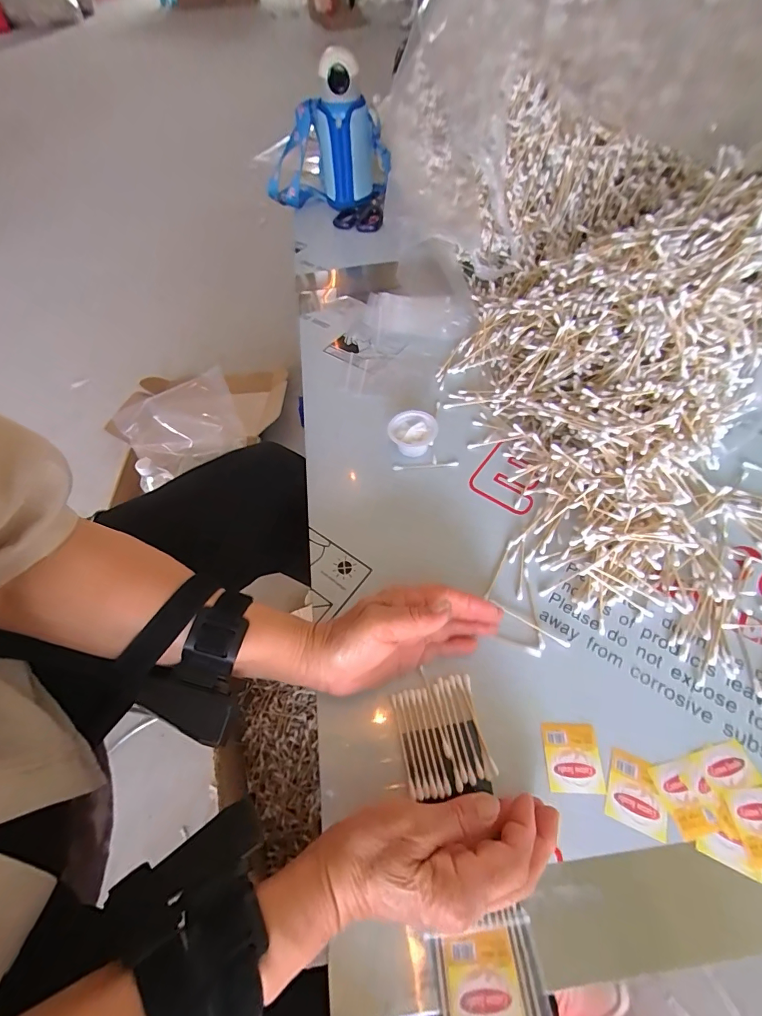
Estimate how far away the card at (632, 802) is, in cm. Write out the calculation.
Edges: (613, 749), (665, 843)
True span ≈ 7.6 cm
Span in the image = √((665 - 613)² + (843 - 749)²) = 107 px
Focal length ≈ 410 px
Distance from the camera = focal length × true span / span in the image = 410 × 7.6 / 107 = 29.1 cm
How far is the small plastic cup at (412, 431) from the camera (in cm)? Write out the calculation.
Edges: (387, 431), (438, 431)
True span ≈ 5.9 cm
Span in the image = 438 - 387 = 51 px
Distance from the camera = focal length × true span / span in the image = 410 × 5.9 / 51 = 47.4 cm
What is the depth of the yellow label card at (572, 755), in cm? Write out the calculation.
Edges: (572, 723), (572, 794)
True span ≈ 5.3 cm
Span in the image = 794 - 723 = 71 px
Distance from the camera = focal length × true span / span in the image = 410 × 5.3 / 71 = 30.6 cm
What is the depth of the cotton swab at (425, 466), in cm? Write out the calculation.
Edges: (392, 467), (459, 464)
True span ≈ 7.5 cm
Span in the image = √((459 - 392)² + (467 - 464)²) = 67 px
Distance from the camera = focal length × true span / span in the image = 410 × 7.5 / 67 = 45.9 cm
